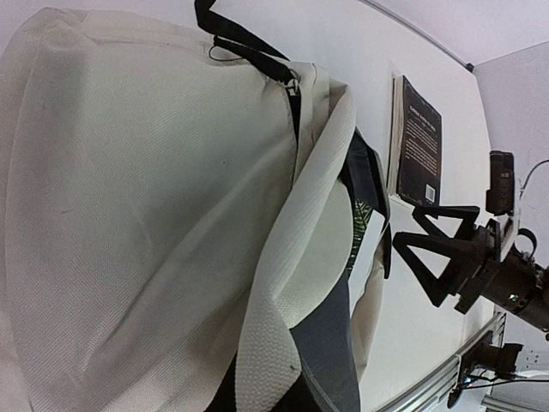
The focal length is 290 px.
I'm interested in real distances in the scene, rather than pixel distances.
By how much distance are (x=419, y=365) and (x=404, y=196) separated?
320 mm

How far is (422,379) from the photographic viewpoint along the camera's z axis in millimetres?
436

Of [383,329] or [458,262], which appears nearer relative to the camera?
[458,262]

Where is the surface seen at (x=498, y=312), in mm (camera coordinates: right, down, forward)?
(681, 330, 628)

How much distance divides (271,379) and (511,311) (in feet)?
0.925

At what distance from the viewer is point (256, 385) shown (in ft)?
0.213

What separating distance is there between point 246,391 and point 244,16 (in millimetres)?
364

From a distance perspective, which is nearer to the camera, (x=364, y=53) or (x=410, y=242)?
(x=410, y=242)

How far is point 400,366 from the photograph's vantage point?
0.401 meters

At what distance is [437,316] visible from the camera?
45.6 centimetres

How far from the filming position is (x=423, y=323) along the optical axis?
0.431 m

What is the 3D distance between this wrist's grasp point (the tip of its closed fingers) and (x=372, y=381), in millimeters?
390

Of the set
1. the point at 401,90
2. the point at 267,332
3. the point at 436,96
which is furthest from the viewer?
the point at 436,96

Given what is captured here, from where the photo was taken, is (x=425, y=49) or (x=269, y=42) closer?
(x=269, y=42)

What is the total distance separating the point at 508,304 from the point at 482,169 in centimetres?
53.2

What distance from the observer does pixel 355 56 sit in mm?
392

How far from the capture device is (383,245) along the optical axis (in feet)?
1.121

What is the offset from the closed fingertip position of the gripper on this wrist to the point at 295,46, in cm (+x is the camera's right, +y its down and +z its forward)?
(3.6, -24.8, 24.4)

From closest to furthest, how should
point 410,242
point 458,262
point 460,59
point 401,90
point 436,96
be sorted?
point 458,262, point 410,242, point 401,90, point 436,96, point 460,59

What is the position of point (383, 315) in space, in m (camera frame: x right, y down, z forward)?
(0.168, 0.166, 0.379)

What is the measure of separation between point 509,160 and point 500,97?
27.30 inches

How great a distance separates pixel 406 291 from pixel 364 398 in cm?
18.2

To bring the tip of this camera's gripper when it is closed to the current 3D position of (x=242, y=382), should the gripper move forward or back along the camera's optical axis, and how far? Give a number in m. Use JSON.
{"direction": "back", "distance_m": 0.028}

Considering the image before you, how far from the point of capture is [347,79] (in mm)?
376

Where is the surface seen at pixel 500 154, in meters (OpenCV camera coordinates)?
(0.198, -0.039, 0.191)

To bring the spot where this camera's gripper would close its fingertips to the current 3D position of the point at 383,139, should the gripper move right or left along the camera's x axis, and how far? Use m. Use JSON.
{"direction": "right", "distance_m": 0.171}

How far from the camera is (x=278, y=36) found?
12.87 inches
